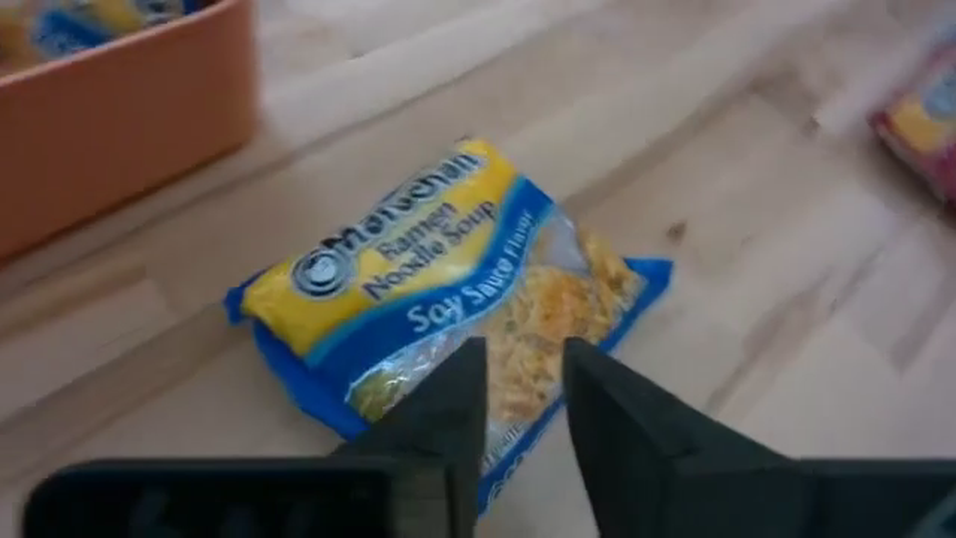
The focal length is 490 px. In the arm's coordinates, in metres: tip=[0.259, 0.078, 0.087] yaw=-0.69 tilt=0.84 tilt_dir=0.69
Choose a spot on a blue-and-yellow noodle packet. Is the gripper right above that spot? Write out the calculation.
Blue-and-yellow noodle packet: at (466, 260)
Spot straight below the gripper: (457, 428)
Error right in the image ≈ -0.003 m
Error up in the image ≈ 0.057 m
Image right, in the arm's axes = (cos(yaw), sin(yaw)) = (cos(-0.69), sin(-0.69)) = (0.771, -0.637)
Image up, in the arm's axes = (-sin(yaw), cos(yaw)) = (0.637, 0.771)
Move = error right × image right + error up × image up = -0.003 × (0.771, -0.637) + 0.057 × (0.637, 0.771) = (0.034, 0.046) m
Goal = tip + move = (0.259, 0.078) + (0.034, 0.046) = (0.293, 0.124) m
Distance to move = √(0.034² + 0.046²) = 0.057 m
Lined up (within 0.02 m)? 0.057 ≥ 0.02, so no
